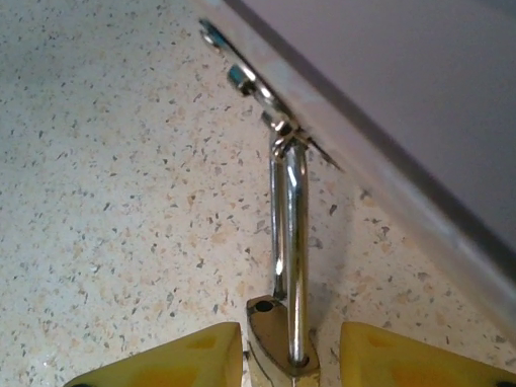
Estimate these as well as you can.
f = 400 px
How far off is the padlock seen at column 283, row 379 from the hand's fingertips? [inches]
0.3 in.
